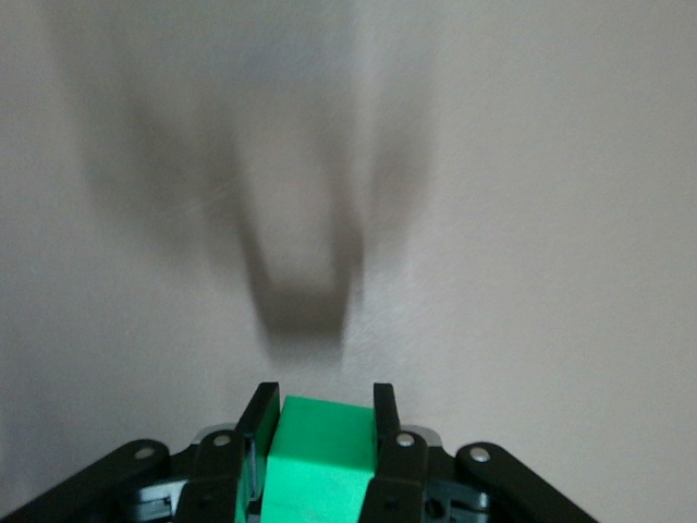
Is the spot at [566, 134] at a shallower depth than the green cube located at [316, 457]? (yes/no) no
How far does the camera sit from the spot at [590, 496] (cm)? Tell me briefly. Measured from the camera, the spot at [590, 496] is 24.9cm away.
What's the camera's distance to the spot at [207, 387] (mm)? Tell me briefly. The spot at [207, 387] has a depth from the camera of 211mm.
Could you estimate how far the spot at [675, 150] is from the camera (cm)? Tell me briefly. In camera coordinates, the spot at [675, 150] has a depth of 18.0cm.
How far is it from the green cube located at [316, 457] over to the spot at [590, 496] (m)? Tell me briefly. Going straight from the green cube located at [316, 457] to the spot at [590, 496] covers 0.212m.
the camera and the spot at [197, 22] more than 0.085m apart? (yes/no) yes
